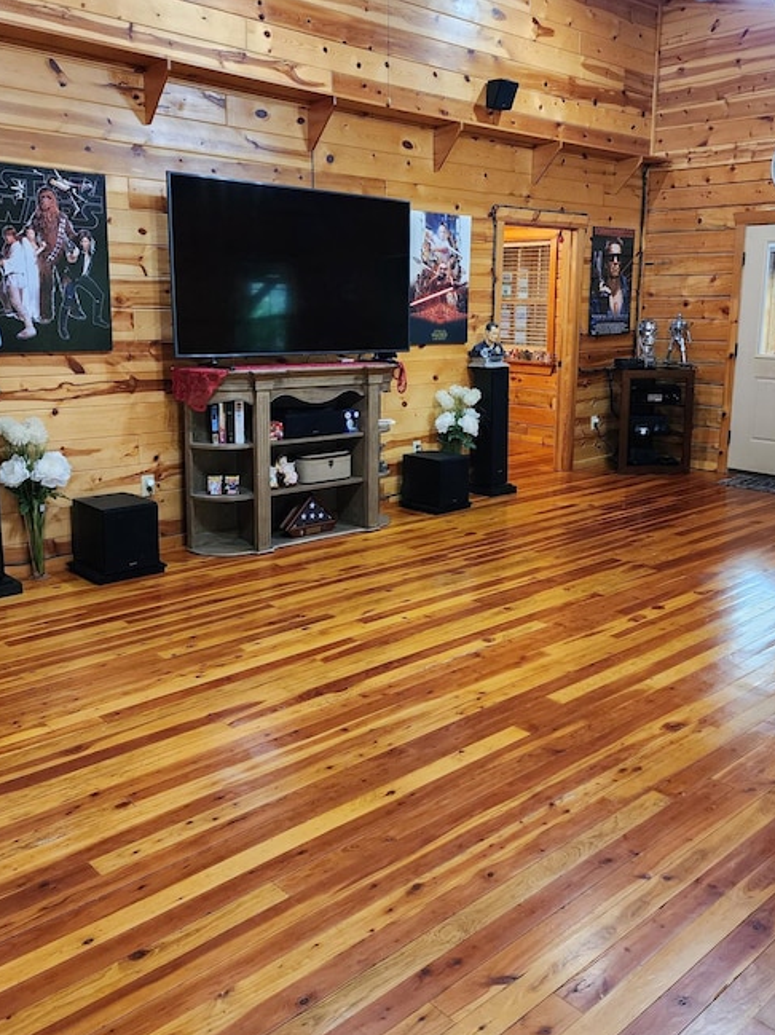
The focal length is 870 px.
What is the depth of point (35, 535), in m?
4.31
